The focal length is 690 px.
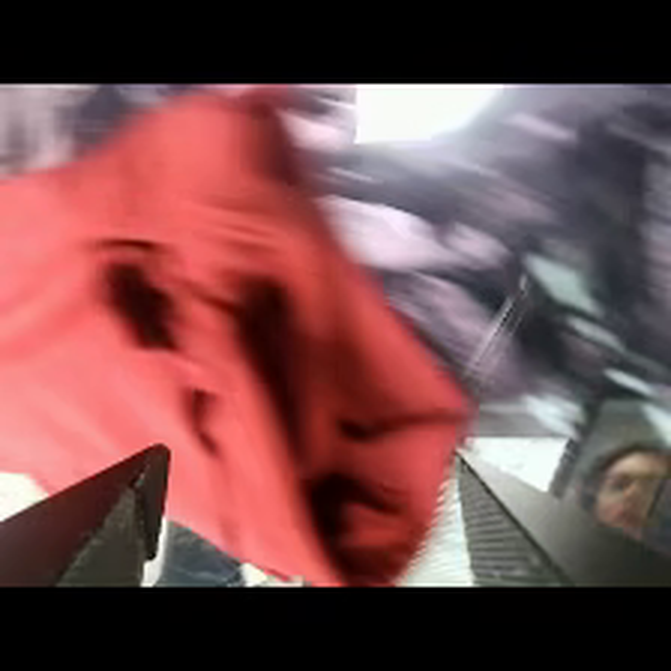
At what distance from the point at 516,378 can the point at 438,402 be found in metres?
0.031

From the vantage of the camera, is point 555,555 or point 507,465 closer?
point 555,555

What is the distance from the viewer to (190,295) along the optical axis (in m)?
0.263

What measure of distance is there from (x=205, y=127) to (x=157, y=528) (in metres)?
0.123

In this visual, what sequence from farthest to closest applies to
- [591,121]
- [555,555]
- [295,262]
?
[295,262]
[591,121]
[555,555]

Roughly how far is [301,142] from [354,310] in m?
0.057

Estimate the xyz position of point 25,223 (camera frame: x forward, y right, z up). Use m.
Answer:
(0.289, -0.112, 0.063)

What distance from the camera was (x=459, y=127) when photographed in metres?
0.172

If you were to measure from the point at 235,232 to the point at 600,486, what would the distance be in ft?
0.478

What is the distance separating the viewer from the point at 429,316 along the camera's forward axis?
0.700 ft

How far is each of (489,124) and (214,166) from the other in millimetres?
89

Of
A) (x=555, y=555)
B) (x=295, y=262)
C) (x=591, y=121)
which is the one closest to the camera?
(x=555, y=555)

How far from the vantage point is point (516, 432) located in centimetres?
22.5

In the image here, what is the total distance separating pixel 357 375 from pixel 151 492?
11.2cm

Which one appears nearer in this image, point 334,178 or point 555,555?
point 555,555

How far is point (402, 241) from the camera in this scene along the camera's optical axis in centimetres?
20.1

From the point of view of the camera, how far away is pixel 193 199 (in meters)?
0.233

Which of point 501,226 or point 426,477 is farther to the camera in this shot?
point 426,477

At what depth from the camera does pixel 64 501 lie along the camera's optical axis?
126 mm

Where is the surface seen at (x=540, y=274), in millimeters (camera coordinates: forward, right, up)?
(185, 67, 27)

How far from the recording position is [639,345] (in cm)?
18.3

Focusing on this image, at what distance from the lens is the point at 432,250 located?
0.198 m

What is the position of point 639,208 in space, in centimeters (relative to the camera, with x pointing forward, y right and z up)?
(16.2, 8.2, 3.9)
